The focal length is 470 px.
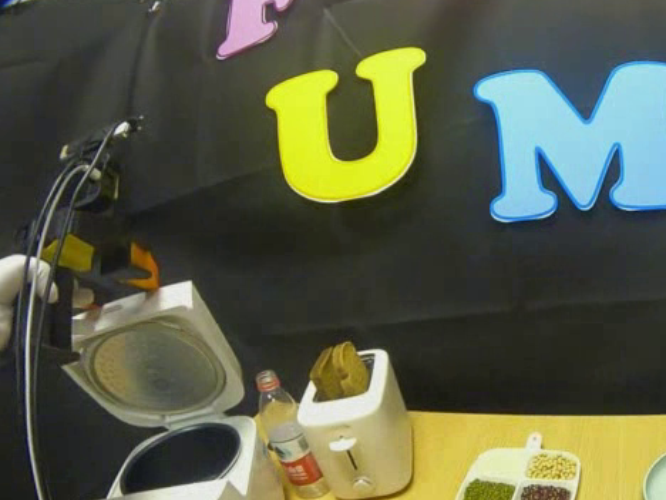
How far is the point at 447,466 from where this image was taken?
1.860 ft

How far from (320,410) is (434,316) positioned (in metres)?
0.337

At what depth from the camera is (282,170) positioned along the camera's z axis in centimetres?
91.8

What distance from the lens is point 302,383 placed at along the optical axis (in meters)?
0.961

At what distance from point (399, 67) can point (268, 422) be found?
2.224 ft

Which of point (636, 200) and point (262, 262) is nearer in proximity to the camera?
point (636, 200)

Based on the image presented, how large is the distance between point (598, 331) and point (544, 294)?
0.387 feet

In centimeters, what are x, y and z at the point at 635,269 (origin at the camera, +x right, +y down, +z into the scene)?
(47.1, 2.1, 61.2)

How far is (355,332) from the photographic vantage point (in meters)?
0.884

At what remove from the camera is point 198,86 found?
1.036 meters

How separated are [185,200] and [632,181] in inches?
36.66

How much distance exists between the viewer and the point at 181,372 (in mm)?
623

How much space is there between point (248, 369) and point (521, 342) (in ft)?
2.028

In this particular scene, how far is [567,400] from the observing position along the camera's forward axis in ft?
2.254

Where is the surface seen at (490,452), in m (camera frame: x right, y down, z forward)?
(0.204, 0.317, 0.551)

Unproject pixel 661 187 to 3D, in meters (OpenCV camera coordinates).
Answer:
(0.490, -0.138, 0.583)

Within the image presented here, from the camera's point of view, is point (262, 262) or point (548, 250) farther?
point (262, 262)

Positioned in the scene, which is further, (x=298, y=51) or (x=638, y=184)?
(x=298, y=51)

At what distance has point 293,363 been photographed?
964 millimetres

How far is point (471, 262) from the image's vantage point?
0.754 metres

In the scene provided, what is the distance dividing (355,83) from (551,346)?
2.161 feet
